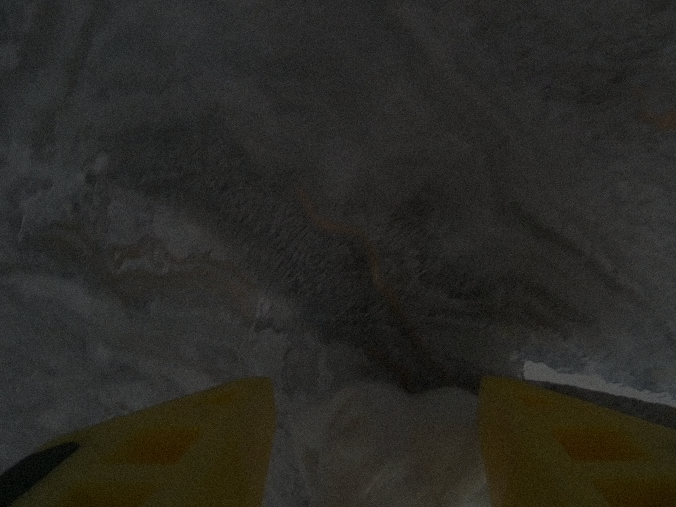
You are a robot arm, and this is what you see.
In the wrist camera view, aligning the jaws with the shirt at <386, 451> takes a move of 0.3 cm right and 1.8 cm down.
